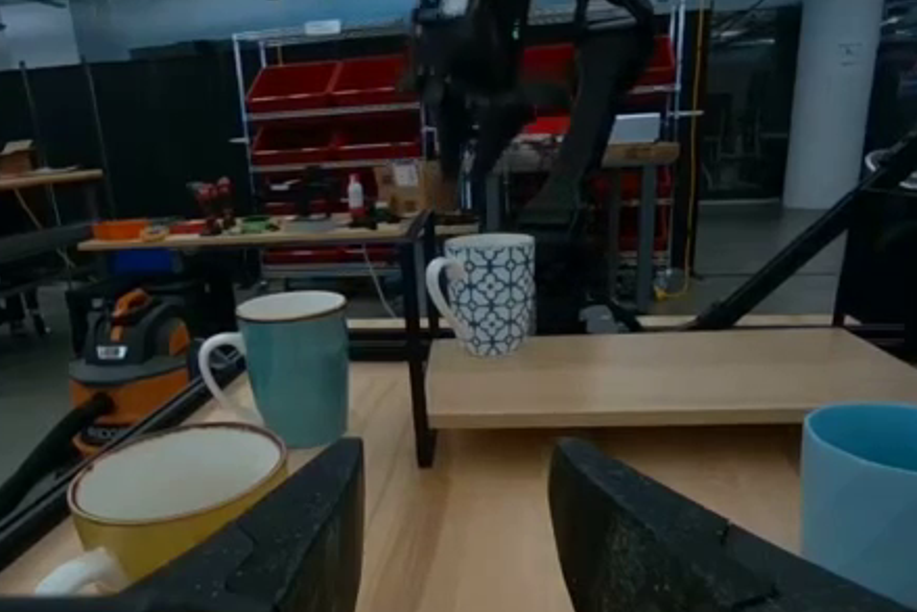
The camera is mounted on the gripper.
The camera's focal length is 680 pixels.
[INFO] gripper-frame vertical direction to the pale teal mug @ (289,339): down
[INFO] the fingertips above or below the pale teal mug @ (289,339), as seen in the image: below
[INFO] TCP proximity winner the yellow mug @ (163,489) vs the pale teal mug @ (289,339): the yellow mug
